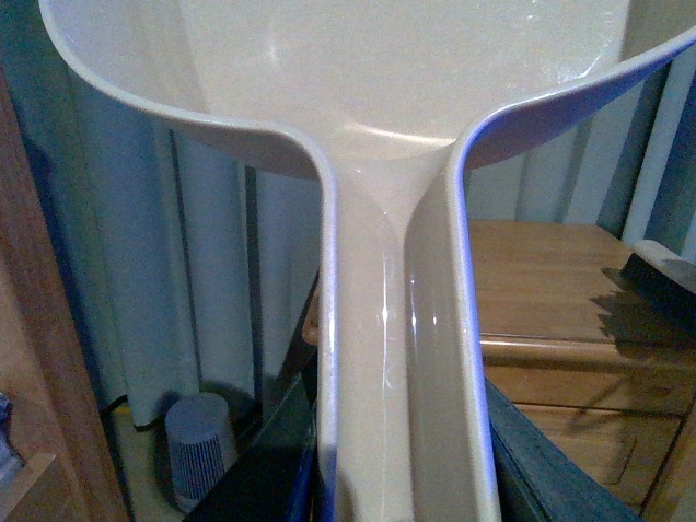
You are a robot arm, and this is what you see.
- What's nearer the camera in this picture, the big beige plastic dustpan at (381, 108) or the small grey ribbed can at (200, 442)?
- I'd say the big beige plastic dustpan.
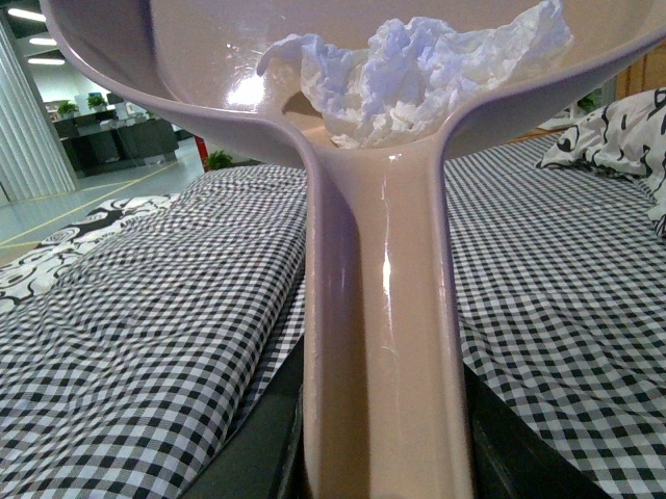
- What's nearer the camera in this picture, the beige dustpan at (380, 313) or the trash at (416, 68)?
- I'd say the beige dustpan.
